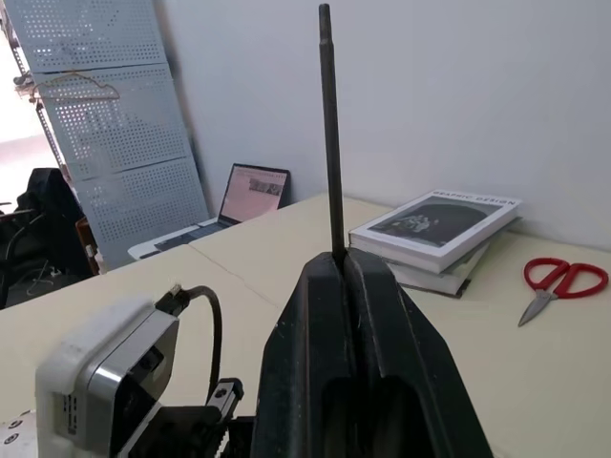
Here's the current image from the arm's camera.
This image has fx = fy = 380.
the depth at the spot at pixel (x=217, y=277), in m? Close to 0.622 metres.
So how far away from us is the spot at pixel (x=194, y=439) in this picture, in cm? I'd say 15.9 centimetres.
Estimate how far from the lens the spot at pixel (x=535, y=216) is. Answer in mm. Approximately 576 millimetres.
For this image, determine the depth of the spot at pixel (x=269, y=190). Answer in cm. About 109.2 centimetres.
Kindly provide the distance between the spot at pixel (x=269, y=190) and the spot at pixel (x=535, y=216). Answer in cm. Close to 69.3 centimetres.
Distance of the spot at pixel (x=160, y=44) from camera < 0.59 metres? No.
